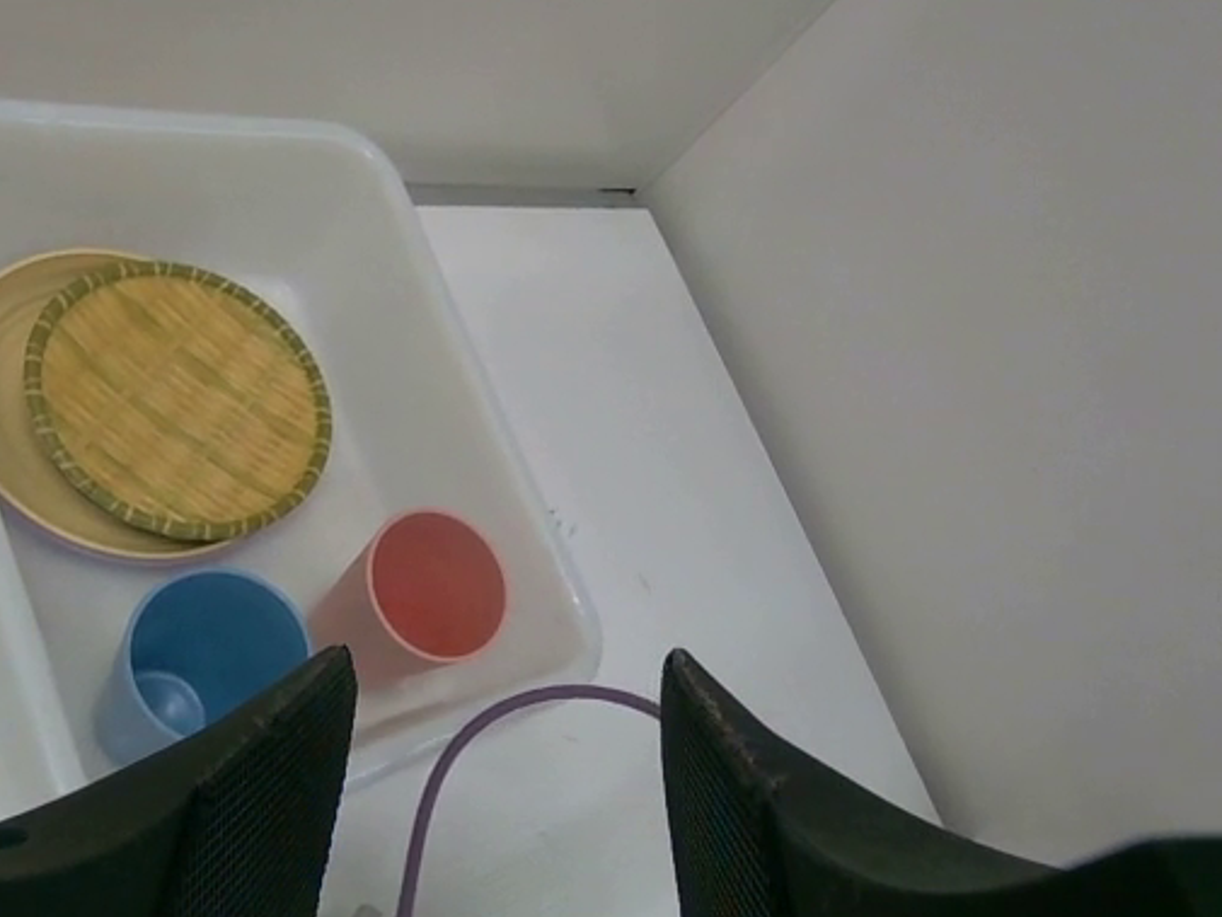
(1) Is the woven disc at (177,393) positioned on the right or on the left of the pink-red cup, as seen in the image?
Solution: Left
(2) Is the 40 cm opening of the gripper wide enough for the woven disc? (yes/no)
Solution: Yes
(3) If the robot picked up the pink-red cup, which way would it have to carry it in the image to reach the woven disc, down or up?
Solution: Up
